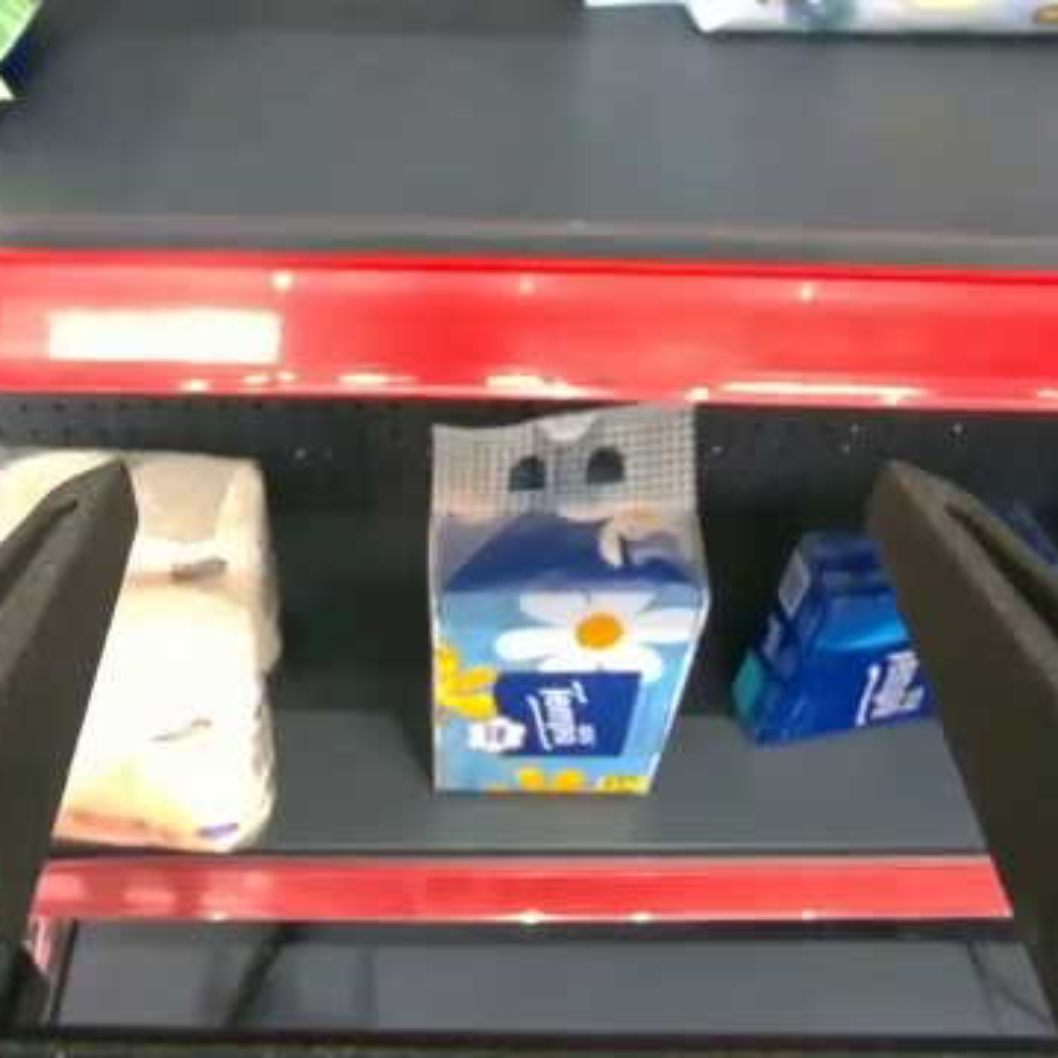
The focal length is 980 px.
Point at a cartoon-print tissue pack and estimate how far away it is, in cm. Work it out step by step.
Pixel: (565, 562)
Opposite edges: (433, 601), (706, 601)
Span in the image = 706 − 433 = 273 px
Real span ≈ 13.2 cm
Distance from the camera = focal length × real span / span in the image = 980 × 13.2 / 273 = 47.4 cm
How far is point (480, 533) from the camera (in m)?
0.485
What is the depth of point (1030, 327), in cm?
28.2
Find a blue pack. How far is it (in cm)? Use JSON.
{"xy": [827, 680], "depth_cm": 58.1}
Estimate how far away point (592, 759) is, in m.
0.573
